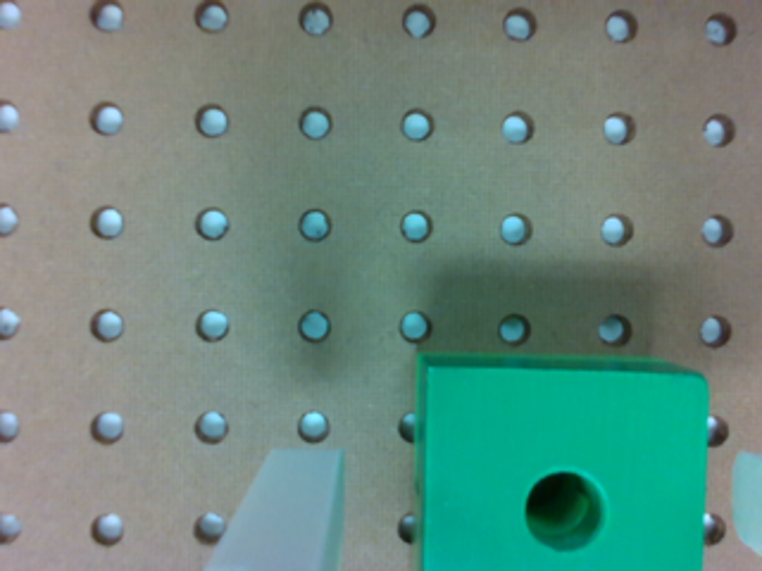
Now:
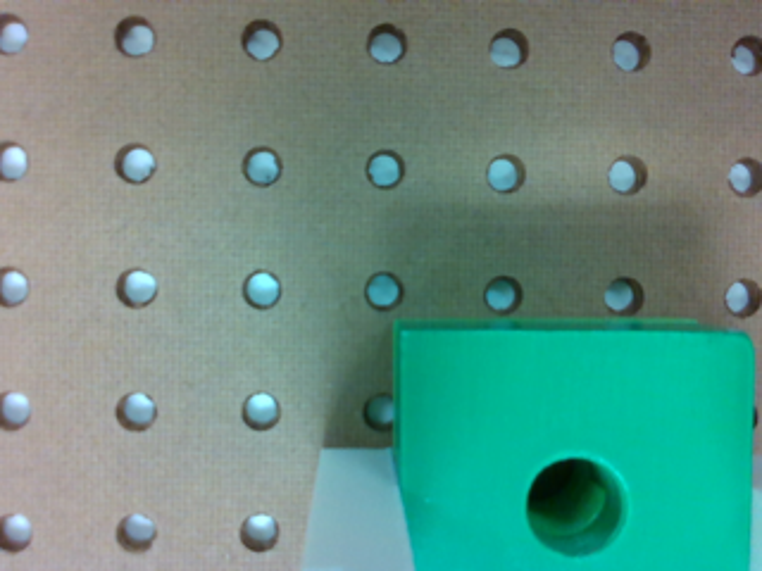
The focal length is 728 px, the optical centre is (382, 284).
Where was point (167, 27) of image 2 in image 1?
[238, 113]
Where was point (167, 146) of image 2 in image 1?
[238, 209]
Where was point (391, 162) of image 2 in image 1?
[421, 220]
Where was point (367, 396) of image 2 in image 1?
[402, 414]
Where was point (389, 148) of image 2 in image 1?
[419, 209]
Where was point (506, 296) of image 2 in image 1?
[516, 329]
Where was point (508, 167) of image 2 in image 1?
[518, 223]
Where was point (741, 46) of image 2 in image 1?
[712, 122]
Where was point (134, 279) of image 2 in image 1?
[209, 318]
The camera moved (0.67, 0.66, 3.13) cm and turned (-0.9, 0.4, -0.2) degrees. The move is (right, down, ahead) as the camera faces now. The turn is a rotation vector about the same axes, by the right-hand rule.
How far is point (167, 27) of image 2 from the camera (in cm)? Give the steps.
In image 1: (238, 113)
Lens distortion: small
With the camera's turn undone = (238, 113) rotated by (0.9, -0.4, 0.2) degrees = (233, 100)
Shift in y = 100 - 27 = 73 px
Pixels from centre = 100 - 284 = -184 px
Depth = (focal length · move down - pixels from centre · move ahead) / shift = (728 · 0.66 - (-184) · 3.13) / 73 = (480.48 - (-575.92)) / 73 = 1056.4 / 73 = 14.5 cm
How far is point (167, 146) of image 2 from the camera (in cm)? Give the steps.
In image 1: (238, 209)
Lens distortion: small
With the camera's turn undone = (238, 209) rotated by (0.9, -0.4, 0.2) degrees = (233, 197)
Shift in x = 233 - 167 = 66 px
Pixels from centre = 233 - 382 = -149 px
Depth = (focal length · move right - pixels from centre · move ahead) / shift = (728 · 0.67 - (-149) · 3.13) / 66 = (487.76 - (-466.37)) / 66 = 954.13 / 66 = 14.5 cm
